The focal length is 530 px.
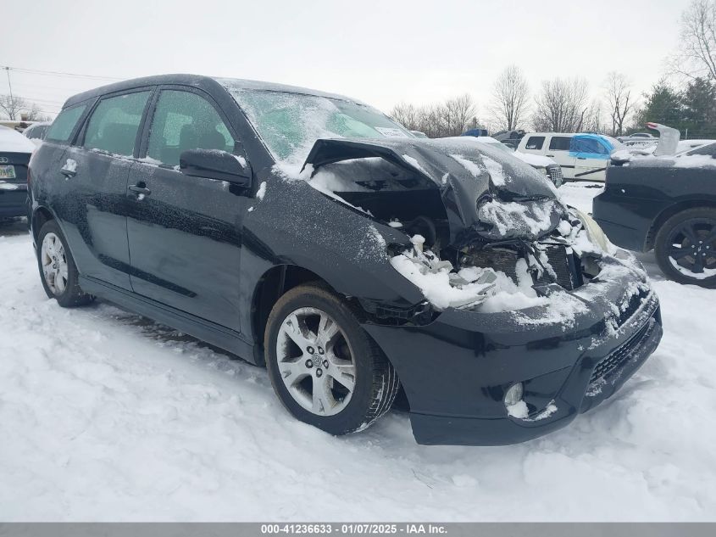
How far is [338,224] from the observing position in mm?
2312

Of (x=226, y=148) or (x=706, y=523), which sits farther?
(x=226, y=148)

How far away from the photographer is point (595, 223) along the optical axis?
11.7ft

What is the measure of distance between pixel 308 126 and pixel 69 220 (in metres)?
2.03

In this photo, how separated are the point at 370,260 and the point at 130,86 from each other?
2472 mm

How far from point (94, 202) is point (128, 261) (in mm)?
559

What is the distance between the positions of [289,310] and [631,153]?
4.97 metres

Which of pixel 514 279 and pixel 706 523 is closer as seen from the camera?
pixel 706 523

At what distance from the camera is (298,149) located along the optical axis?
2.81m

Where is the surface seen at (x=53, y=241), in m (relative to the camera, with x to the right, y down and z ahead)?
(-2.43, -0.22, 4.23)

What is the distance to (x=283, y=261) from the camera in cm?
245

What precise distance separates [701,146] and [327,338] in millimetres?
5184

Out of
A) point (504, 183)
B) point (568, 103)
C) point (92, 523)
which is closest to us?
point (92, 523)

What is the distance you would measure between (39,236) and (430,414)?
380 centimetres

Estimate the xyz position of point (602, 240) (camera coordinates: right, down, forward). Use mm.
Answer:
(1526, -174, 3297)

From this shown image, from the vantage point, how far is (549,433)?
2.18m

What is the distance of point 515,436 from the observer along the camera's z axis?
6.90 feet

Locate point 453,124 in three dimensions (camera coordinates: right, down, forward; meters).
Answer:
(11.51, -17.32, 63.62)

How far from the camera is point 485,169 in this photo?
2.82m

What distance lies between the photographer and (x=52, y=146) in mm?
4234

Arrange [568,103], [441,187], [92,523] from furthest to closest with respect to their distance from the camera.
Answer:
[568,103]
[441,187]
[92,523]

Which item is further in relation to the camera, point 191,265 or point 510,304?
point 191,265

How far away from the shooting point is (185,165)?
2.69m
